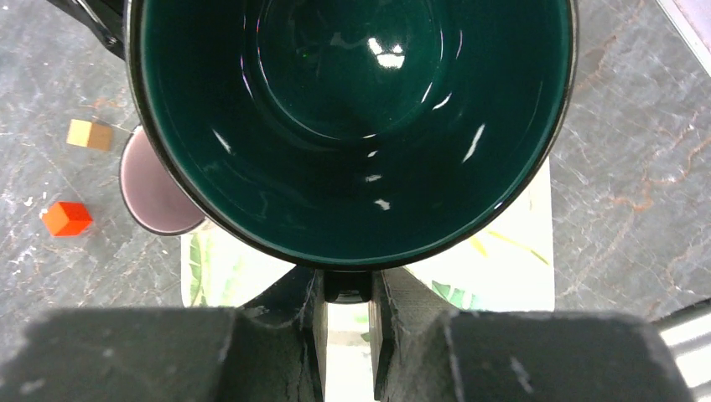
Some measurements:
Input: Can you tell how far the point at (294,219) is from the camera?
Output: 9.9cm
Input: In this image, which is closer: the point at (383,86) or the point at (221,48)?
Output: the point at (221,48)
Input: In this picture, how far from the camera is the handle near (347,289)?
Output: 11.1cm
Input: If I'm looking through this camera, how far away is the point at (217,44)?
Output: 10.1cm
